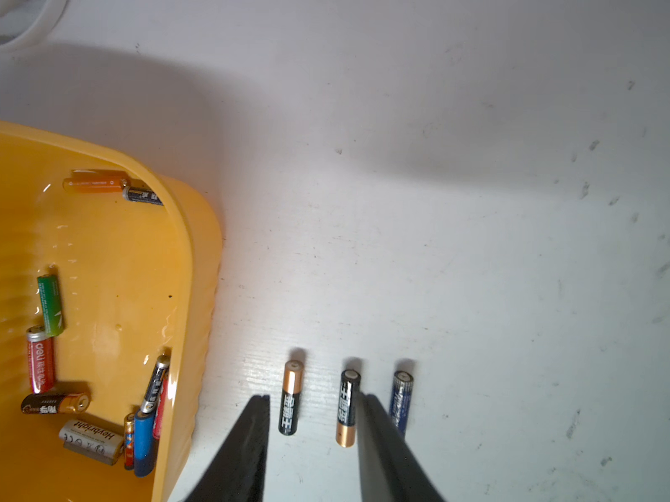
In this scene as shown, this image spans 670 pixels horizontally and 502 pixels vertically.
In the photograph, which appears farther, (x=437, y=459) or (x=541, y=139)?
(x=437, y=459)

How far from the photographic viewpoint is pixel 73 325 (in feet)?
0.65

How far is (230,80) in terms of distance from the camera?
0.579ft

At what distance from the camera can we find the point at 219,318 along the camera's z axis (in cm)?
19.9

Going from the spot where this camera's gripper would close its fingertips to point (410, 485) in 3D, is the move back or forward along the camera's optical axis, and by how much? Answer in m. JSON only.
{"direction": "back", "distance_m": 0.034}

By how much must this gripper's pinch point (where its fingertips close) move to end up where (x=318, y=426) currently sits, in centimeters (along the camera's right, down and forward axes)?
(-0.5, 7.2, 11.6)

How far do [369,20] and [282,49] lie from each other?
5.6 centimetres

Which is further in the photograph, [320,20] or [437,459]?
[437,459]

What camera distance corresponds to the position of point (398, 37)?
0.17 m

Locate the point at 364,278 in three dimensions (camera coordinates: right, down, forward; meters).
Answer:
(0.019, 0.017, 0.195)

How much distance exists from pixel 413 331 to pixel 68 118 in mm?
277

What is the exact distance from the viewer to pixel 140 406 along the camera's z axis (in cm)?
19.9

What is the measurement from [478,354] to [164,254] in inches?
8.93

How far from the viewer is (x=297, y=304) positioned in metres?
0.20

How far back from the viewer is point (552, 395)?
206 millimetres

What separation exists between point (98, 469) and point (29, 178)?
20.9cm

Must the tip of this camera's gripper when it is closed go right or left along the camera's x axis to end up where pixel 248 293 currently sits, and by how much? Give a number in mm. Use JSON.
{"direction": "left", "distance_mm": 54}

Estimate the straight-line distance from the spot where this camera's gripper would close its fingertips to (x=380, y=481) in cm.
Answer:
3.3

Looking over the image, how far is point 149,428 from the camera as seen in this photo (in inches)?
7.80

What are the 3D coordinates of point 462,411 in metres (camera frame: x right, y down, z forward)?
(0.088, 0.105, 0.209)

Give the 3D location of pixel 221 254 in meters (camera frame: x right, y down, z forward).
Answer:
(-0.077, 0.002, 0.182)

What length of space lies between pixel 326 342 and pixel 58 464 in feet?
0.74

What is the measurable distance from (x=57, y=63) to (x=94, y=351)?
0.20 m

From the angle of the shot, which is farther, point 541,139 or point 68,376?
point 68,376

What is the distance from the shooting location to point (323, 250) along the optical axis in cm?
19.2
